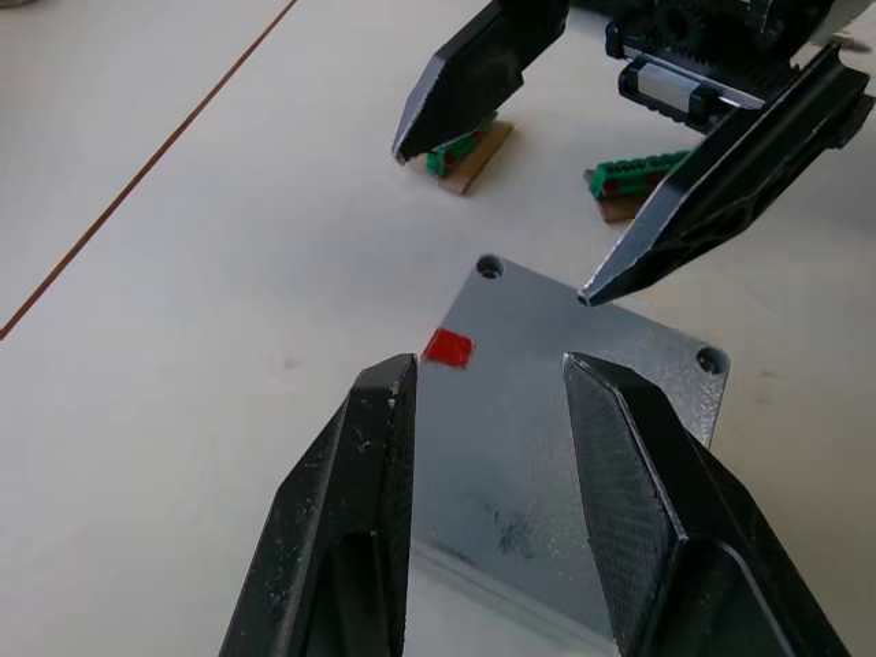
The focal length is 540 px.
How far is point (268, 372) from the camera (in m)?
0.191
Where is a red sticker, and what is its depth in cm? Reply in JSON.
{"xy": [448, 349], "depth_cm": 13.8}
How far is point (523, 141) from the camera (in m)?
0.256
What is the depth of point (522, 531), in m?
0.117
